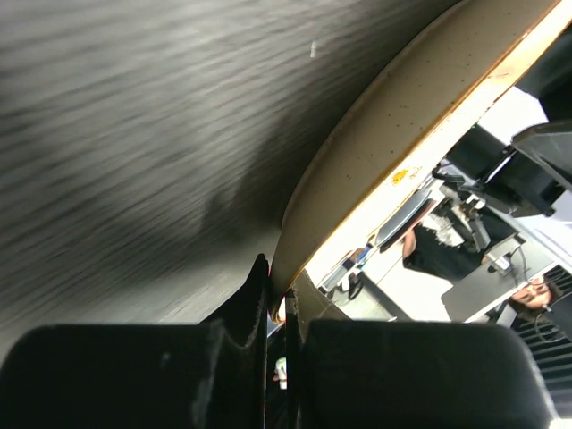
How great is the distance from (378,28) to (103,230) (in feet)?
0.256

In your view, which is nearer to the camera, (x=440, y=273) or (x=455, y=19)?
(x=455, y=19)

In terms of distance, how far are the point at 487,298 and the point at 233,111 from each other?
117.0 cm

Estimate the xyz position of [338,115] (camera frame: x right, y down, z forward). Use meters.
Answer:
(0.016, -0.032, 0.111)

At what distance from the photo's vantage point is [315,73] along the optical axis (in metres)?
0.079

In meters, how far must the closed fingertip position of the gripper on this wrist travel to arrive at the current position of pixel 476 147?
0.430

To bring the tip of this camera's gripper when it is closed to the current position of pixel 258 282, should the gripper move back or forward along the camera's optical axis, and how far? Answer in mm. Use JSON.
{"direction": "back", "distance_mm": 43}

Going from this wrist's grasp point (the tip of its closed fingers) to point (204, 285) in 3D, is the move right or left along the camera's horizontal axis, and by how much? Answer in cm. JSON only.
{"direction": "left", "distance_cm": 2.9}

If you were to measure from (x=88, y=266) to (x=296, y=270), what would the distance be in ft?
0.182

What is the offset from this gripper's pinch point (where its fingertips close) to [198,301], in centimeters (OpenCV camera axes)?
(-3.4, 1.8, 0.0)

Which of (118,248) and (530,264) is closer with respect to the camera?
(118,248)

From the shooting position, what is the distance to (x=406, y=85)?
0.091 metres

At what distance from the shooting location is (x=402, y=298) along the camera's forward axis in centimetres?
331.9

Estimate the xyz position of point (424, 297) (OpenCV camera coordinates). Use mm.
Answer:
(1269, 746, 3231)

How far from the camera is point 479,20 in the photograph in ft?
0.282

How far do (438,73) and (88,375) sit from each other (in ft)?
0.306

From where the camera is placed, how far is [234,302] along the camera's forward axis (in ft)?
0.299

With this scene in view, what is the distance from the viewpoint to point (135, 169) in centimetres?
5.7

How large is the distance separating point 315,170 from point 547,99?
0.245 m

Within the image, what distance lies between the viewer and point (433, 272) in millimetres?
2184

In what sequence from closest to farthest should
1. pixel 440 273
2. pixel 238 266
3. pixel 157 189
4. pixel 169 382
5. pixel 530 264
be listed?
pixel 169 382, pixel 157 189, pixel 238 266, pixel 530 264, pixel 440 273

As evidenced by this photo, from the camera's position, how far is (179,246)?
0.092 metres

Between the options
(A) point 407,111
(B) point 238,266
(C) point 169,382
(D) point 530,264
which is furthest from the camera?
(D) point 530,264

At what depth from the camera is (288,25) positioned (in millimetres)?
59

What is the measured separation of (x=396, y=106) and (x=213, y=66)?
0.181 ft

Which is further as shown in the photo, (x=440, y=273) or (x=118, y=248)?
(x=440, y=273)

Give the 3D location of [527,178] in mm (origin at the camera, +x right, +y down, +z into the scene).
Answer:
(302, -48, 435)
